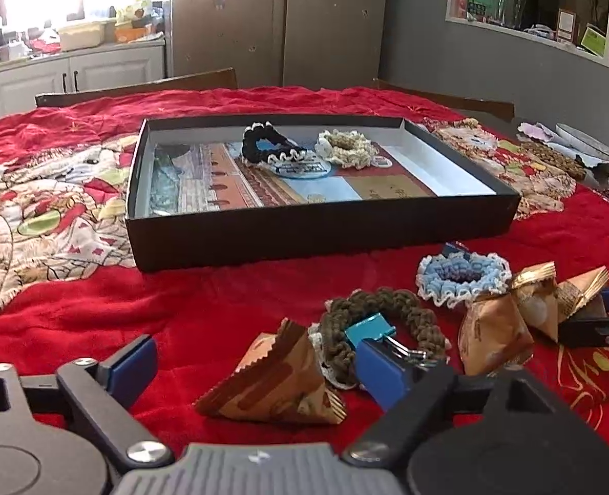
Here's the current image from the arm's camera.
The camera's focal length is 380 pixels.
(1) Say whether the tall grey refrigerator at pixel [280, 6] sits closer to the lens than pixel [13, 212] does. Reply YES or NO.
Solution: NO
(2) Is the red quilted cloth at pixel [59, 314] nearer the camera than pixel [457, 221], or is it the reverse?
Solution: That would be the red quilted cloth at pixel [59, 314].
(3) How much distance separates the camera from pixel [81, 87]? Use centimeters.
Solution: Looks like 143.9 cm.
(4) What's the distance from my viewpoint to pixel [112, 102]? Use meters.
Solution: Looks like 0.544 m.
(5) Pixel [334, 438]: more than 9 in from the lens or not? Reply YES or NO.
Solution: NO
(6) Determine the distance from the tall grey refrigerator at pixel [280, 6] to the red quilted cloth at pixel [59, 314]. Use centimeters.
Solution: roughly 148.3 cm
